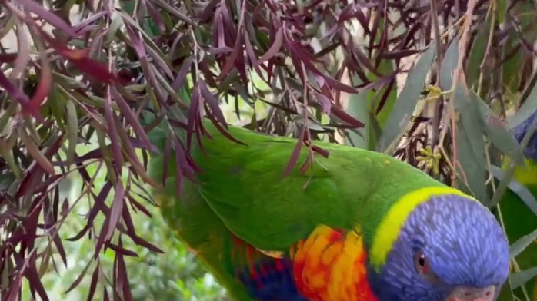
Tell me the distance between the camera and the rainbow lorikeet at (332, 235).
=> From the lens, the rainbow lorikeet at (332, 235) is about 0.377 m away.
